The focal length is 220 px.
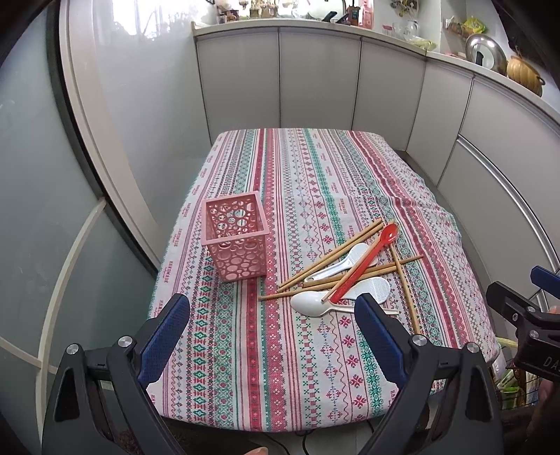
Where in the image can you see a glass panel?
(35, 175)

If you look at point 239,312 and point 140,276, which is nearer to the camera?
point 239,312

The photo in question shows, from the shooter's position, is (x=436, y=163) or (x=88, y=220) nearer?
(x=88, y=220)

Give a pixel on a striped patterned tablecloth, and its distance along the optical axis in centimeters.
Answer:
[315, 175], 49.3 centimeters

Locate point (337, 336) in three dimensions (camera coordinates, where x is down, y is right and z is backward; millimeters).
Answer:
(132, 85, -255)

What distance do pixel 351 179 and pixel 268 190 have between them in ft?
0.68

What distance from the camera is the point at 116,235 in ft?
0.95

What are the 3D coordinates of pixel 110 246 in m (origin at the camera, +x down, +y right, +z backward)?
(0.016, -0.263, -0.275)

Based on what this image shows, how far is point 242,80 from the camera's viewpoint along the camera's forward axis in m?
0.85

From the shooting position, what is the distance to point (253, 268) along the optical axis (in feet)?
0.97

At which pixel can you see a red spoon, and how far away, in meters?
(362, 266), 0.306 meters

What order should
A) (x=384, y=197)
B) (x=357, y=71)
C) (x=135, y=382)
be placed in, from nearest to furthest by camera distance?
(x=135, y=382) < (x=384, y=197) < (x=357, y=71)

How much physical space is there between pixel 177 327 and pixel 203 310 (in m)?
0.20

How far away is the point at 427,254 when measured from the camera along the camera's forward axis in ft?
1.08

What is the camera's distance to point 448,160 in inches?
29.06

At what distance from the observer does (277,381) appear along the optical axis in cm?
21.6

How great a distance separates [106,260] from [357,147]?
2.286 ft

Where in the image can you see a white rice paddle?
(371,289)

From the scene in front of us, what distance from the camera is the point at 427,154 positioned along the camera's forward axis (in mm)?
902

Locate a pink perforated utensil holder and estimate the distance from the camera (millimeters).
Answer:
(236,242), 244 millimeters

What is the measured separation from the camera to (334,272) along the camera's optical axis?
0.32 meters

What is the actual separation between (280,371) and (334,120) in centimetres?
116.7
